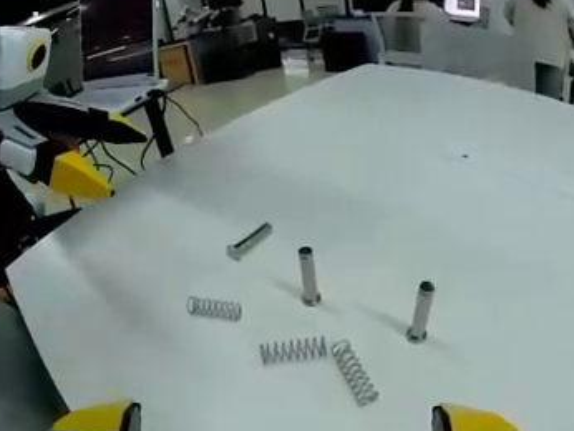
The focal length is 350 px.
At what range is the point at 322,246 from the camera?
36.8 cm

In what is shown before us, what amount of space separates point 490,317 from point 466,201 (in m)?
0.185

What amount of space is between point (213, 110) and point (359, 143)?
334.0 centimetres

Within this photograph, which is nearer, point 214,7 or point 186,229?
point 186,229

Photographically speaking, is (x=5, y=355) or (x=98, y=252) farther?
(x=98, y=252)

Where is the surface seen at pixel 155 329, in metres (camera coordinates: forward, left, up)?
(0.303, 0.125, -0.105)

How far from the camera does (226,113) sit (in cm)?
343.5

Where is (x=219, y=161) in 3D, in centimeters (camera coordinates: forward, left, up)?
(58.9, 11.3, 9.3)

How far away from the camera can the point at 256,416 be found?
22.1 centimetres

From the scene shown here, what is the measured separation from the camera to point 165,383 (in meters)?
0.252

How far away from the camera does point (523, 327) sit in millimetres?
243

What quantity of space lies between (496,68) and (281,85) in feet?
10.856

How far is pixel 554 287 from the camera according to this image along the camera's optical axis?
27.0cm

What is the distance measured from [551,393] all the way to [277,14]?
5.985 metres

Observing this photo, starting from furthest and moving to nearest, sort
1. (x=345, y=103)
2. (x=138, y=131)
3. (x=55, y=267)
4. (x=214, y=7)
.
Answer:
1. (x=214, y=7)
2. (x=345, y=103)
3. (x=55, y=267)
4. (x=138, y=131)

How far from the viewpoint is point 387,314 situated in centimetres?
28.3

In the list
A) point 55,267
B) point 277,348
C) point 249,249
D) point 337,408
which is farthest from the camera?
point 55,267

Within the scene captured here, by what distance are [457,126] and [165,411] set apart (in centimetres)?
64.9

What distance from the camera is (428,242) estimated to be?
1.148 ft

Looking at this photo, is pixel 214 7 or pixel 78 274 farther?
pixel 214 7

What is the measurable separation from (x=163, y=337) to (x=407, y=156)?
42.6 cm

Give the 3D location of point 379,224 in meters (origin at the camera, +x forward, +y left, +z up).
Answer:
(0.385, -0.103, -0.009)

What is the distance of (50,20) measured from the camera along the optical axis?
4320mm
